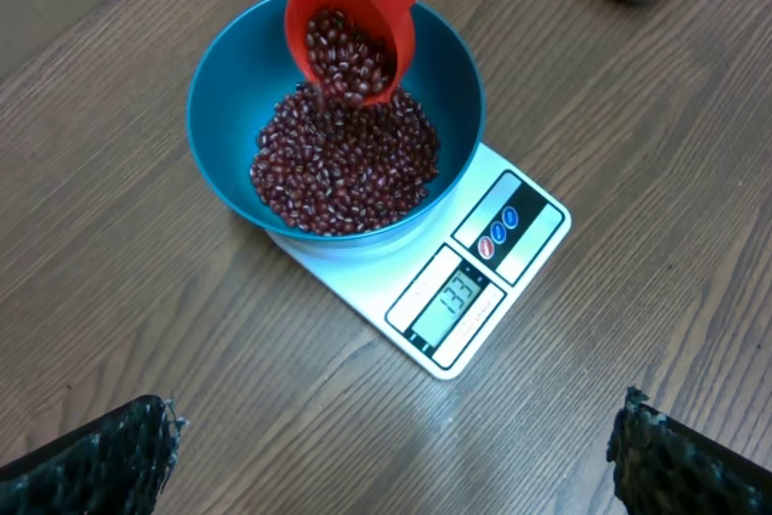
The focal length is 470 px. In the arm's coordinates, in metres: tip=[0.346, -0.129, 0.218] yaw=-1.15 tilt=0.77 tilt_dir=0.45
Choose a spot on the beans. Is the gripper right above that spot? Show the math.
Beans: pixel (346, 163)
Where the gripper would land: (403, 414)
Error right in the image ≈ -0.037 m
Error up in the image ≈ 0.154 m
Image right, in the arm's axes = (cos(yaw), sin(yaw)) = (cos(-1.15), sin(-1.15)) = (0.408, -0.913)
Image up, in the arm's axes = (-sin(yaw), cos(yaw)) = (0.913, 0.408)
Move = error right · image right + error up · image up = -0.037 · (0.408, -0.913) + 0.154 · (0.913, 0.408) = (0.126, 0.097) m
New position = tip + move = (0.346, -0.129) + (0.126, 0.097) = (0.472, -0.032) m
Length of the move = √(0.126² + 0.097²) = 0.159 m
Lined up (within 0.02 m)? 0.159 ≥ 0.02, so no
